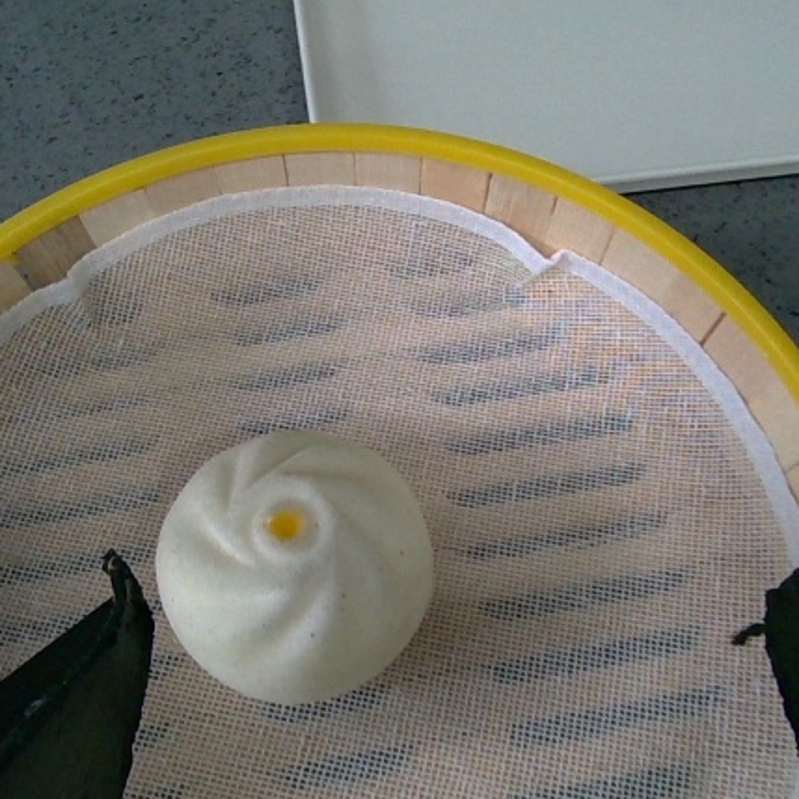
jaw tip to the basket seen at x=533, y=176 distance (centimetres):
11.5
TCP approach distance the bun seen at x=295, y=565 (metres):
0.027
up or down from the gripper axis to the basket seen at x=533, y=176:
up
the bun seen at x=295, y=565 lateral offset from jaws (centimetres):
left by 2.5
